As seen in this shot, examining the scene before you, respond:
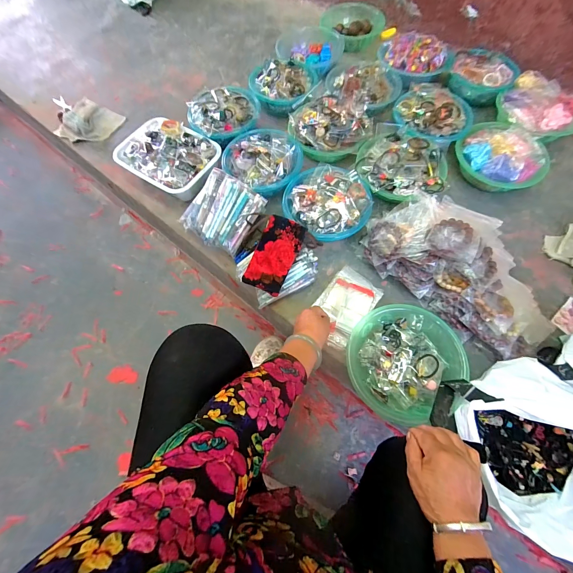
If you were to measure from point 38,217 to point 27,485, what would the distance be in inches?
35.25

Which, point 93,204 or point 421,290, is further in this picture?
point 93,204

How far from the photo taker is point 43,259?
1.038m

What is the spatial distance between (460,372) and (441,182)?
47.9 cm

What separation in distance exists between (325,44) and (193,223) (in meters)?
0.866

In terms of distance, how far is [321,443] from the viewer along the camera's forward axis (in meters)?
0.741

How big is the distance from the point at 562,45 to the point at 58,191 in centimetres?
181.1

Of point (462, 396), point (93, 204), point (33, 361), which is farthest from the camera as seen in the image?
point (93, 204)

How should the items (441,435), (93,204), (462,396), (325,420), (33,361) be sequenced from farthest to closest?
(93,204), (33,361), (325,420), (462,396), (441,435)

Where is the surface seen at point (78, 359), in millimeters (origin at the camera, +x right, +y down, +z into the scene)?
(-639, 225, 878)

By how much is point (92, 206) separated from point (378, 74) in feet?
3.677

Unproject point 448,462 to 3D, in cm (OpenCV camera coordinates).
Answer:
(20.1, 21.7, 34.2)

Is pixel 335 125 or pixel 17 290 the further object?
pixel 17 290

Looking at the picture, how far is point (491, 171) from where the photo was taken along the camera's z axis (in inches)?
29.11

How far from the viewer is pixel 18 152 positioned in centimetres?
118.6

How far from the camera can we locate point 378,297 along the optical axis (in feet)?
2.295

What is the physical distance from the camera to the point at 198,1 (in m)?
1.297

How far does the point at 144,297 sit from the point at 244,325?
35.0 centimetres

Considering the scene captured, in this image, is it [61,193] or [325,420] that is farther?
[61,193]

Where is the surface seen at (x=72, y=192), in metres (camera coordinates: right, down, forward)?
(-0.828, -0.362, 1.112)

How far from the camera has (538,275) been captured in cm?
71.6

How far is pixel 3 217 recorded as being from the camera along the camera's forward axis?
1.089m

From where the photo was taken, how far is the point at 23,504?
0.741 m
